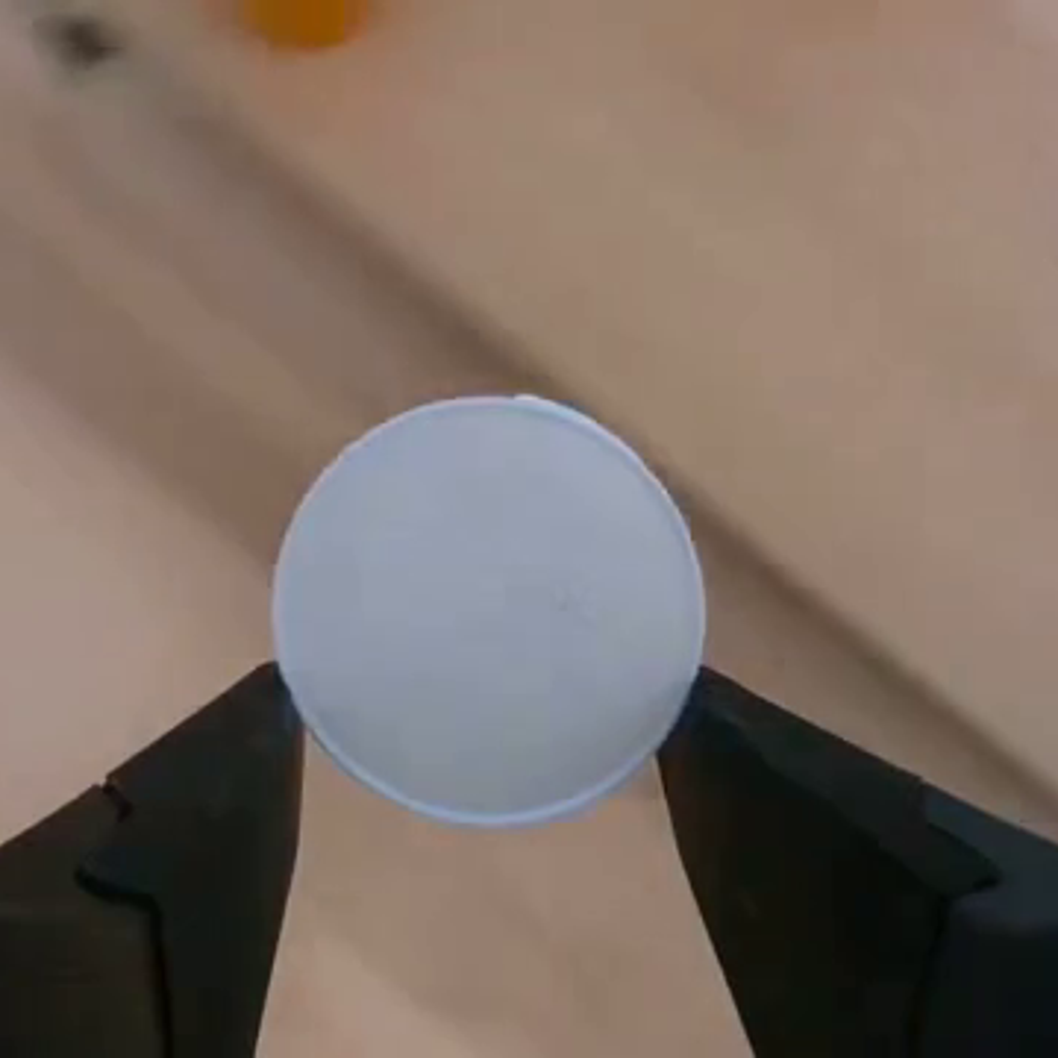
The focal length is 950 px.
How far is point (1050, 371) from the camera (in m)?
0.206
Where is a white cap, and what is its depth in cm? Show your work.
Pixel: (489, 574)
Endpoints: (274, 611), (703, 611)
Apparent size = 703 - 274 = 429 px
Physical size: about 4.5 cm
Depth = focal length * physical size / apparent size = 950 * 4.5 / 429 = 10.0 cm
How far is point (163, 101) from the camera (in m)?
0.246
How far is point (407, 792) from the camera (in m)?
0.098
